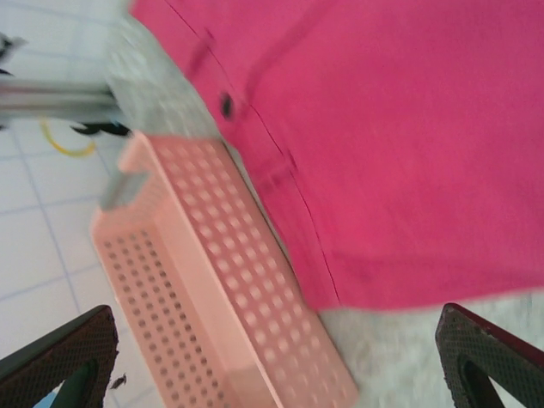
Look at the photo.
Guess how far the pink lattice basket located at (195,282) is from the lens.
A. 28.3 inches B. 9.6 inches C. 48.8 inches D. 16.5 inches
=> D
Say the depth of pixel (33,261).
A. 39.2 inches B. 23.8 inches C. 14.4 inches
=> C
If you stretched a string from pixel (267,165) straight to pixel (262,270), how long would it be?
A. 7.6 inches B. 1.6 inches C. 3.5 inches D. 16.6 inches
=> C
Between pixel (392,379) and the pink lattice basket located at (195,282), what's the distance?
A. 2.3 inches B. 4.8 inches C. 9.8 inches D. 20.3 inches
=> C
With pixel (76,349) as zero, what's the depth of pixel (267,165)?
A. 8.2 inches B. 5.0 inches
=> A
